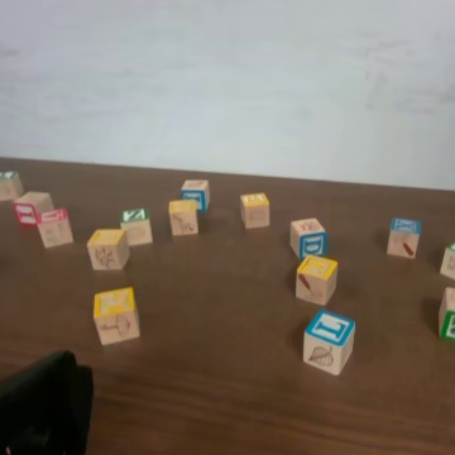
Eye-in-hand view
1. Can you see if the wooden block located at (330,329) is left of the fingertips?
no
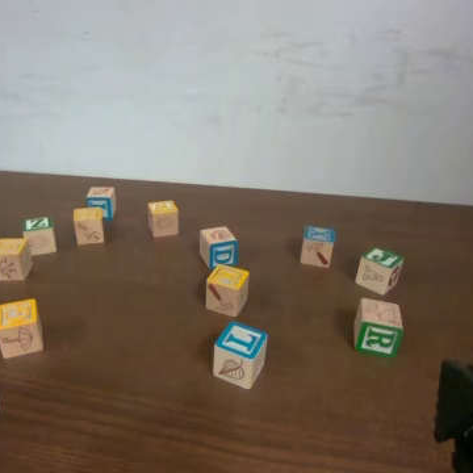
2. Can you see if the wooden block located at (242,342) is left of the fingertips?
no
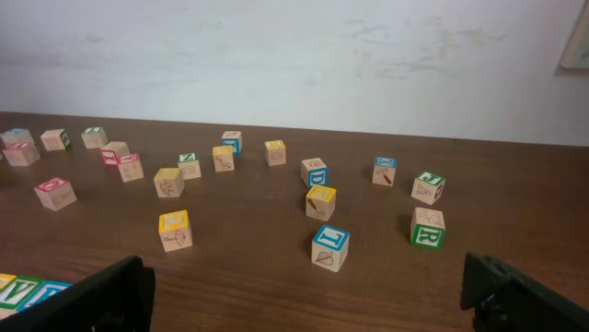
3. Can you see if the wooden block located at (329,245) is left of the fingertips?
no
